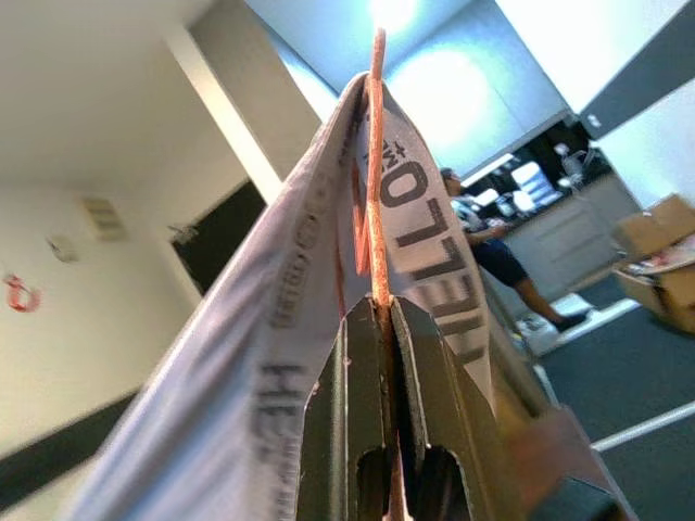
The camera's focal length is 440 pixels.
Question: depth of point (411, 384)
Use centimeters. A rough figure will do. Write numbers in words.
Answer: seven centimetres

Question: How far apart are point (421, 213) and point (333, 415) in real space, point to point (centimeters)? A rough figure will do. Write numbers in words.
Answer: ten centimetres

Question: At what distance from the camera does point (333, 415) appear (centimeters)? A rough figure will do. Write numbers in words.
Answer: seven centimetres

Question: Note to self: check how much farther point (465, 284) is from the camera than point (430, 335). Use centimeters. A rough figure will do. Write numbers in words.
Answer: seven centimetres

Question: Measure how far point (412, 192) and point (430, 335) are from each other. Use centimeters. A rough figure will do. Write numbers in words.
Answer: eight centimetres

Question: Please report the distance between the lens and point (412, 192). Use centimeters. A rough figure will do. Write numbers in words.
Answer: sixteen centimetres

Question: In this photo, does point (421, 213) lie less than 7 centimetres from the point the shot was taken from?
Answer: nope

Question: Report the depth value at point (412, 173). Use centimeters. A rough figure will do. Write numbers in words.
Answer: sixteen centimetres

